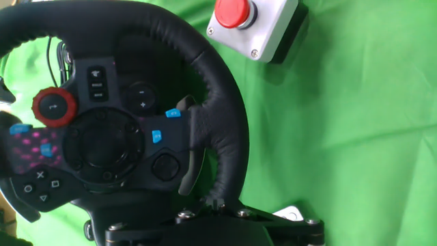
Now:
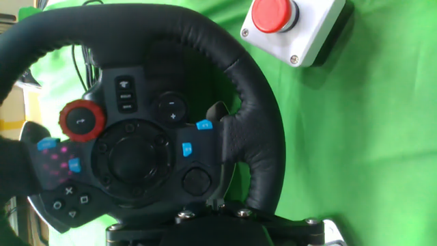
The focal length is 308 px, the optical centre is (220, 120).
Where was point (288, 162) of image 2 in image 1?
[255, 154]
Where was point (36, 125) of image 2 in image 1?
[8, 114]
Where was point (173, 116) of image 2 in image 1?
[142, 104]
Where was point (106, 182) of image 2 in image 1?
[77, 166]
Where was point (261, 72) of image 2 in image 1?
[224, 64]
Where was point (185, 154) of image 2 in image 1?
[154, 141]
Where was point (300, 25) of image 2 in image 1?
[259, 23]
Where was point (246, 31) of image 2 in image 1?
[211, 29]
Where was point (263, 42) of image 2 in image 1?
[227, 38]
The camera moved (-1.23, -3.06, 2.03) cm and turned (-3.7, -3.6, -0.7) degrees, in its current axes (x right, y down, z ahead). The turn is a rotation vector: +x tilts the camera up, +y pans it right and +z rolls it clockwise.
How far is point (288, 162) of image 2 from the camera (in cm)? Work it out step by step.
Match in image 1: (255, 154)
Lens distortion: small
Corrected for the turn = (255, 154) rotated by (3.7, 3.6, 0.7) degrees = (274, 135)
Disparity in y = 135 − 162 = -27 px
Pixels from centre = 135 − 120 = 15 px
Depth = (focal length × move down − pixels from centre × move ahead) / disparity = (308 × (-3.06) − 15 × 2.03) / (-27) = (-942.48 − 30.45) / (-27) = -972.93 / (-27) = 36.0 cm
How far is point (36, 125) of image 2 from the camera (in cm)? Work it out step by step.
Match in image 1: (8, 114)
Lens distortion: small
Corrected for the turn = (8, 114) rotated by (3.7, 3.6, 0.7) degrees = (35, 92)
Disparity in y = 92 − 125 = -33 px
Pixels from centre = 92 − 120 = -28 px
Depth = (focal length × move down − pixels from centre × move ahead) / disparity = (308 × (-3.06) − (-28) × 2.03) / (-33) = (-942.48 − (-56.84)) / (-33) = -885.64 / (-33) = 26.8 cm
